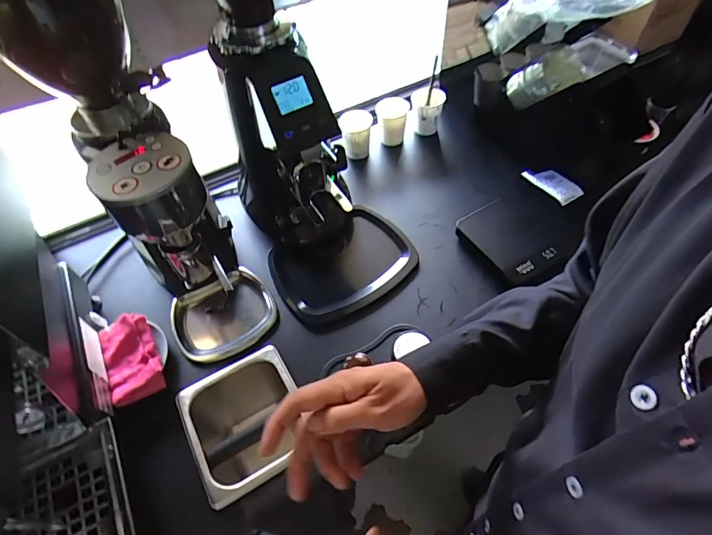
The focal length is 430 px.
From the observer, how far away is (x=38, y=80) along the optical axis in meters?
0.57

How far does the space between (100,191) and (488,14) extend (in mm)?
719

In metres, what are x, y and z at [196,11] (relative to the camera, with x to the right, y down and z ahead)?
(-0.212, -0.341, 0.577)

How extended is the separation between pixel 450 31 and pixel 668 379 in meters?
0.95

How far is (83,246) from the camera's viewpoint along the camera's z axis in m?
0.81

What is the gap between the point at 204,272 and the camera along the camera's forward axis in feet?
2.25

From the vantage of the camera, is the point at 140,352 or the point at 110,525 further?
the point at 140,352

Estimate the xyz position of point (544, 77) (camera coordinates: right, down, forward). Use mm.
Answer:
(338, -340, 775)

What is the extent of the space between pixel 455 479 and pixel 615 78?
3.897 ft

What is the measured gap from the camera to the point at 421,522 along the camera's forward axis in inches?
52.95

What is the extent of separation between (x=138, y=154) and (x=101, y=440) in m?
0.35

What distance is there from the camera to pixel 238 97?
0.61 metres

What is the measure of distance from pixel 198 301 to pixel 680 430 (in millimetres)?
669

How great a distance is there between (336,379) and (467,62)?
99.4 centimetres

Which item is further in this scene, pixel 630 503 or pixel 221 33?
pixel 221 33

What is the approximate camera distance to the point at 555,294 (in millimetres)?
440

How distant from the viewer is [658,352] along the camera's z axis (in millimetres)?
221

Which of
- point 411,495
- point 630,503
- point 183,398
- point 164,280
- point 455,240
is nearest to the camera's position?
point 630,503

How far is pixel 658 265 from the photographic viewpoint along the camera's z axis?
25.5 centimetres

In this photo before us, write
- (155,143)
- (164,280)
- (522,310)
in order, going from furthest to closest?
(164,280), (155,143), (522,310)

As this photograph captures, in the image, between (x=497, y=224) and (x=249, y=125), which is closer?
(x=249, y=125)

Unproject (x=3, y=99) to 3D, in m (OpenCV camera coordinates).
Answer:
(-0.481, -0.228, 0.591)

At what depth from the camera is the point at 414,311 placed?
72.0 centimetres
